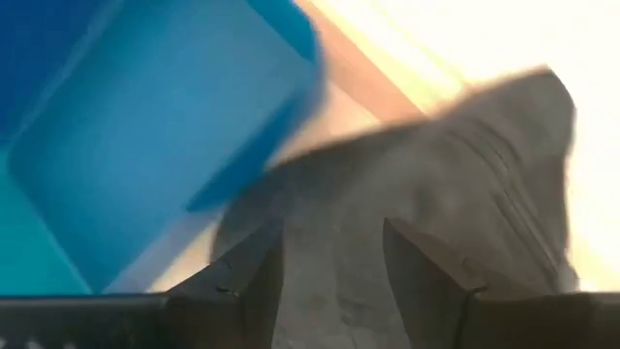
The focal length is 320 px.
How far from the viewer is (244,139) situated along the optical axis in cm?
20.7

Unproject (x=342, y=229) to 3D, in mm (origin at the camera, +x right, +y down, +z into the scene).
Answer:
(19, 28, 168)

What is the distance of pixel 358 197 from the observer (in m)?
0.169

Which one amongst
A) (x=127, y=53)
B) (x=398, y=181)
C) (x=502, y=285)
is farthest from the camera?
(x=127, y=53)

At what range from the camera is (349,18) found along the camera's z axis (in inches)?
7.43

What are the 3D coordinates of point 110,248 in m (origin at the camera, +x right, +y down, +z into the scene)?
(-0.149, 0.055, 0.236)

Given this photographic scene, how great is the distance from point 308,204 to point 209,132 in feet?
0.293

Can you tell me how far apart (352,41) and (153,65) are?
14.0 centimetres

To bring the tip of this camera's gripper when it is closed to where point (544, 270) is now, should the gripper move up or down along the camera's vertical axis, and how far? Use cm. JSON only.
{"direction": "down", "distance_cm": 2.4}

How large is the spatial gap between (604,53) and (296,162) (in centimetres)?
16.9

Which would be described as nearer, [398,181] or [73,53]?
[398,181]

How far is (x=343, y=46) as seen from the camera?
19.0 centimetres

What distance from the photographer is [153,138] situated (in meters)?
0.223

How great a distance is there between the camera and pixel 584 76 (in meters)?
0.161

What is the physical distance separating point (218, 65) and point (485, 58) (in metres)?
0.163

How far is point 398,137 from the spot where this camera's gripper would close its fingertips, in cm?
8.2

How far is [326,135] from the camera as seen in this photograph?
193mm

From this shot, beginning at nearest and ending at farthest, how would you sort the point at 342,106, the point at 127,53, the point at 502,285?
1. the point at 502,285
2. the point at 342,106
3. the point at 127,53

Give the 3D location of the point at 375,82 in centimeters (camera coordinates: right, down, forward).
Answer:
(4.1, -5.5, 18.6)

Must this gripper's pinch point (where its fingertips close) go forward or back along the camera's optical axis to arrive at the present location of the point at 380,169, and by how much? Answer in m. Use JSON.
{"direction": "forward", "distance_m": 0.059}

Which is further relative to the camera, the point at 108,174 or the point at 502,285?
the point at 108,174

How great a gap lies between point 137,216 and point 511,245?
0.234 m

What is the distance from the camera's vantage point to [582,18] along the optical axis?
16.1cm

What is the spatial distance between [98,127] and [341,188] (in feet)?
0.627

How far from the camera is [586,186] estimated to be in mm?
163

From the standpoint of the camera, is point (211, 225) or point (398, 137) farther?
point (211, 225)

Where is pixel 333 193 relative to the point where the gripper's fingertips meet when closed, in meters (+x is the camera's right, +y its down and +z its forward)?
(0.004, -0.009, 0.064)
